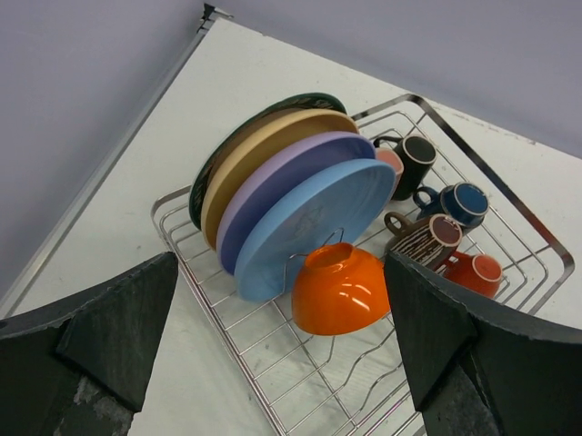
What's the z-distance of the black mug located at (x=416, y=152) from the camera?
45.7 centimetres.
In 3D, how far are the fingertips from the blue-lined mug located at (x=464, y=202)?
36.1 centimetres.
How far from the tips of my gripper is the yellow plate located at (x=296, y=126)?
18.2 centimetres.
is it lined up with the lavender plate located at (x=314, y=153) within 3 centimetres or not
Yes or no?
No.
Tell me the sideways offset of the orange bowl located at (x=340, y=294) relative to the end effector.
Right: 5.0 centimetres.
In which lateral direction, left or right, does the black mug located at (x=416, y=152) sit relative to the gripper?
Right.
